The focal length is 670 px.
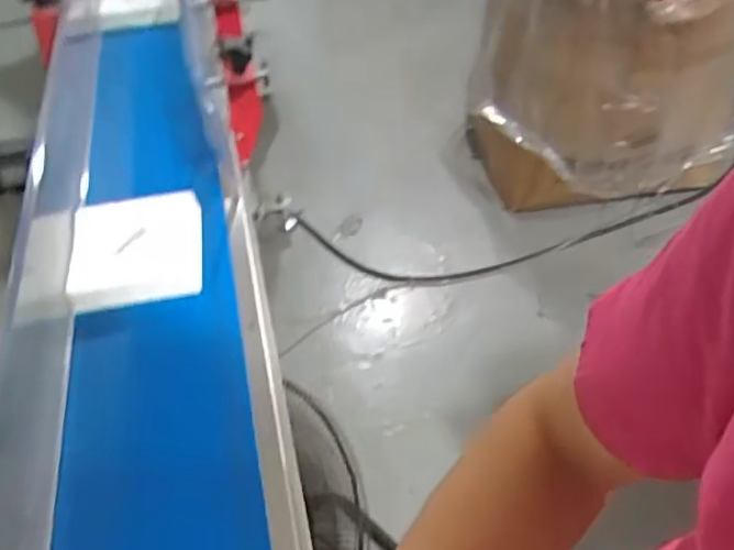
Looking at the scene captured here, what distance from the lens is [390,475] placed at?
4.480 ft

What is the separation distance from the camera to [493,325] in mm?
1634

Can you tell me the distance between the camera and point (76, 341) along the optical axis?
620 millimetres

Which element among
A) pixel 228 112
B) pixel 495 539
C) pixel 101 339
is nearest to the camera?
pixel 495 539

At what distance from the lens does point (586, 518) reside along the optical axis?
38.1 cm

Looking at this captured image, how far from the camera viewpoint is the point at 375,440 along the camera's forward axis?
58.20 inches

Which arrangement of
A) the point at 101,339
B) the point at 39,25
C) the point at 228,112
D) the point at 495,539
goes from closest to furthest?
1. the point at 495,539
2. the point at 101,339
3. the point at 228,112
4. the point at 39,25

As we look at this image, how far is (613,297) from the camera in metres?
0.320

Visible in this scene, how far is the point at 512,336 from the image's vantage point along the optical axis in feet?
5.320

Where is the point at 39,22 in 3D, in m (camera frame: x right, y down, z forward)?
(-0.457, -0.351, 0.936)

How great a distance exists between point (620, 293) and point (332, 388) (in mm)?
1287

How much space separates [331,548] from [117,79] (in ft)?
2.955

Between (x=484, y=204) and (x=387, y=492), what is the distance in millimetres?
841

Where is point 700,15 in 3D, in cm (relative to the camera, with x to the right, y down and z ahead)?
(70.2, -54.5, 141.5)

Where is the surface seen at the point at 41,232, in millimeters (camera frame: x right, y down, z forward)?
(-316, -41, 652)

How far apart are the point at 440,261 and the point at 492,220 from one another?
0.585ft

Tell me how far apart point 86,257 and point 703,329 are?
0.563m

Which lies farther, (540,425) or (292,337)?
(292,337)

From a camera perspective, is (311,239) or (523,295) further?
(311,239)

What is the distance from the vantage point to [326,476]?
1197mm

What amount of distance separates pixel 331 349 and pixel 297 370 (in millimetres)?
100

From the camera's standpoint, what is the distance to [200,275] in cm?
64.0

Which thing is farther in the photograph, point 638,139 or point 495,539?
point 638,139
